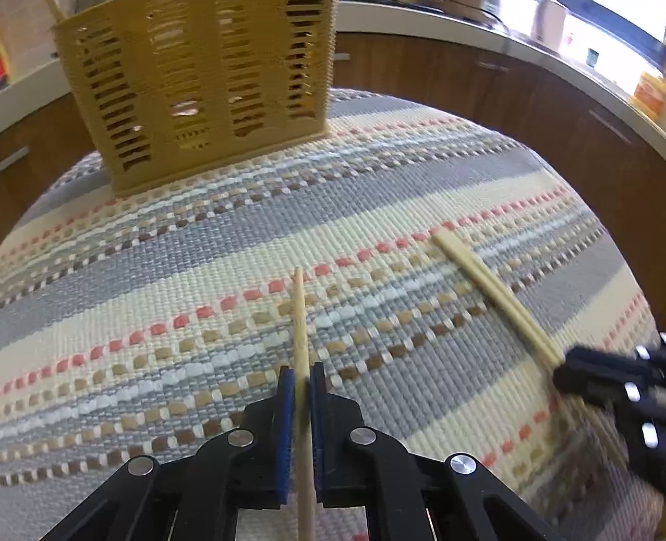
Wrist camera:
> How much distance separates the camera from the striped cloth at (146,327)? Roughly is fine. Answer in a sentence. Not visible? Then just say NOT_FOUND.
Looking through the camera, the striped cloth at (146,327) is about 14 cm away.
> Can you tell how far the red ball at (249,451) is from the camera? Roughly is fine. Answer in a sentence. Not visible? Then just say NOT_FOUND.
NOT_FOUND
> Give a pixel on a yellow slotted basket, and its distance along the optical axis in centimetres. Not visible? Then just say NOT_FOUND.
(210,71), 16 cm
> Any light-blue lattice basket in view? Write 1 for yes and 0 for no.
0
